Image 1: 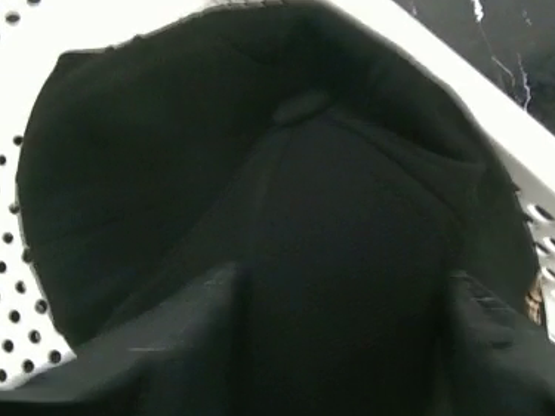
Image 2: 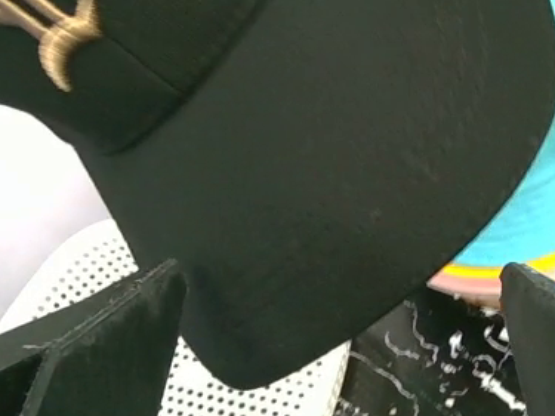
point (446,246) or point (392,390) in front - point (446,246)
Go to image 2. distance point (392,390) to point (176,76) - 41.5 centimeters
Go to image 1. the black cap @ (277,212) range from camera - 13.2 centimeters
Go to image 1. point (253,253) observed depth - 13.2 centimeters
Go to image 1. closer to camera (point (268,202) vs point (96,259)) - point (268,202)
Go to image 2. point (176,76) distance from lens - 14.8 centimeters
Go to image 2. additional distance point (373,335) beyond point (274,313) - 39.1 centimeters
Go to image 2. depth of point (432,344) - 50.6 centimeters
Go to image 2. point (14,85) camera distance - 15.8 centimeters
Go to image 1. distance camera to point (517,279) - 13.2 centimeters
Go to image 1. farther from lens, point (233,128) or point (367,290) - point (233,128)
